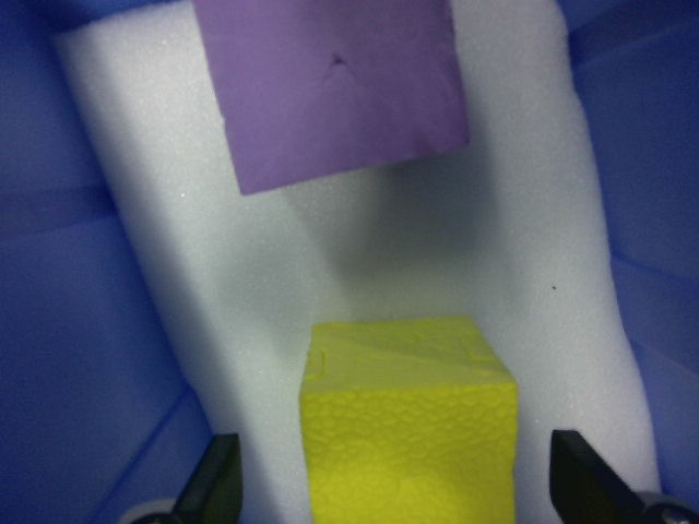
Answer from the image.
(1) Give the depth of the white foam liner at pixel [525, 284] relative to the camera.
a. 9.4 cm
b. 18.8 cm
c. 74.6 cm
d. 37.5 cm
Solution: b
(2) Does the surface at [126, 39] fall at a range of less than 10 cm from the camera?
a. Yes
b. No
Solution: b
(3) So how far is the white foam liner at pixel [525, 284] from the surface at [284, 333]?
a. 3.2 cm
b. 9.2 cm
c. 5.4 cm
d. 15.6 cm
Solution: b
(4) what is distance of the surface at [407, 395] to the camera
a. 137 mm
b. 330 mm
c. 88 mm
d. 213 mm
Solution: a
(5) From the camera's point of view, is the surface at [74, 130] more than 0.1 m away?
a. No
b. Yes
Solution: b
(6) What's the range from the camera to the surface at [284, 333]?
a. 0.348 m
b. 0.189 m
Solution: b
